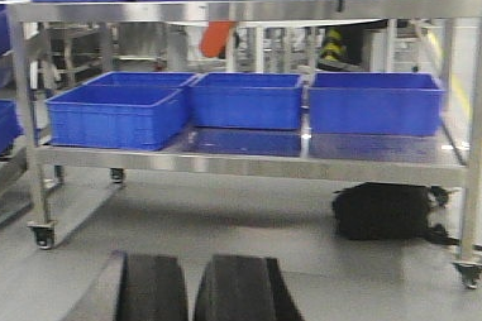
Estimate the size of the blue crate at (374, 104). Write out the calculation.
True span ≈ 42.2 cm
Opposite edges: (310, 104), (440, 104)
Apparent span = 440 - 310 = 130 px
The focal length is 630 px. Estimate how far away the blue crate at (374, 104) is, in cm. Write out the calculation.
Distance = focal length · true span / apparent span = 630 · 42.2 / 130 = 204.5 cm
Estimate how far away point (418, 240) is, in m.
2.182
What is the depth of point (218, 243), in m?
2.210
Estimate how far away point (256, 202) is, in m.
2.538
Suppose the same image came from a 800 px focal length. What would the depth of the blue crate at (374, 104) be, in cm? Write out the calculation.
Distance = focal length · true span / apparent span = 800 · 42.2 / 130 = 259.7 cm
